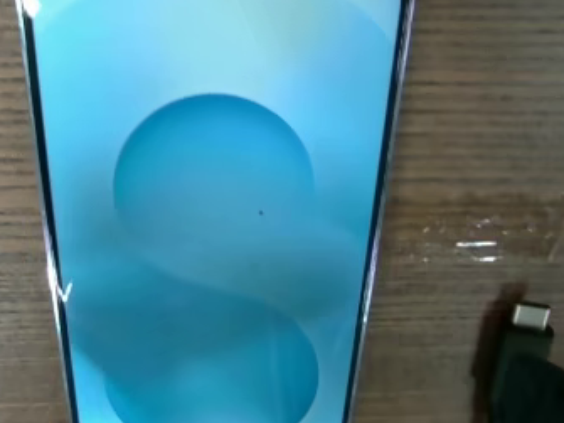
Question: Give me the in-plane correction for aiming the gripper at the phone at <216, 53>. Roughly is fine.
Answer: 0 cm left, 5 cm up

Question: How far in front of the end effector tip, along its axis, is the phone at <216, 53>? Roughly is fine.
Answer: 3 cm

